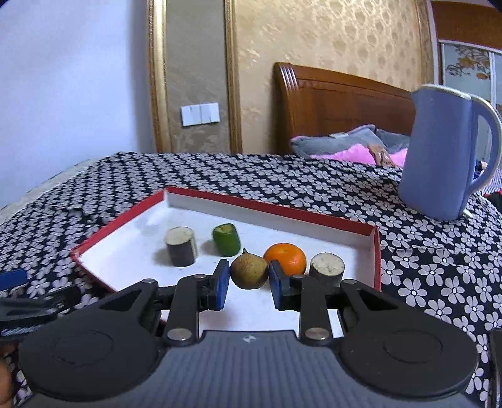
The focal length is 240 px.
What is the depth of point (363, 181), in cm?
45.4
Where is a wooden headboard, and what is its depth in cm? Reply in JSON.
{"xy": [339, 106], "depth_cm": 122.5}
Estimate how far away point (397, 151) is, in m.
1.171
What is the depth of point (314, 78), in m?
1.126
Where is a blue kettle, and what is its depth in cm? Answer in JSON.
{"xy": [445, 150], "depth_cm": 27.8}
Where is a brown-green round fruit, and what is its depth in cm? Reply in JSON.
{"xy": [249, 271], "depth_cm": 13.4}
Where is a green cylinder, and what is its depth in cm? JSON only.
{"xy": [226, 239], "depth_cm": 25.9}
